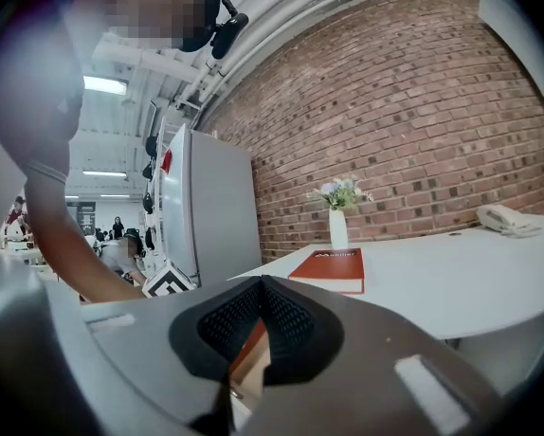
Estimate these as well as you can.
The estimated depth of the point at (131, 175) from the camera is 3491 millimetres.
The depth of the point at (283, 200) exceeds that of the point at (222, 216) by 165 millimetres.
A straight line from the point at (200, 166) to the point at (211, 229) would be 369 millimetres long.
